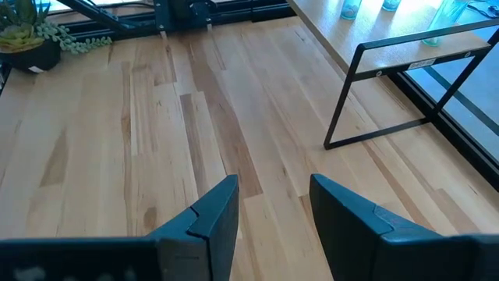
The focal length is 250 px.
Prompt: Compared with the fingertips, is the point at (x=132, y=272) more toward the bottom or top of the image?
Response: The point at (x=132, y=272) is nearer the bottom of the image than the fingertips.

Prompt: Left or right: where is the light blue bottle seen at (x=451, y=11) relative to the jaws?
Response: Right, no doubt.

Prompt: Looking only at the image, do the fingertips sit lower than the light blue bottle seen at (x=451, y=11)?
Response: Yes.

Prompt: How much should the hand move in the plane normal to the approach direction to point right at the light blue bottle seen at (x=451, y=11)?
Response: Move 21.1 cm right and 9.3 cm up.

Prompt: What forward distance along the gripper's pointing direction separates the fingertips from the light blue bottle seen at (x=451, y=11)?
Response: 22.1 cm ahead.

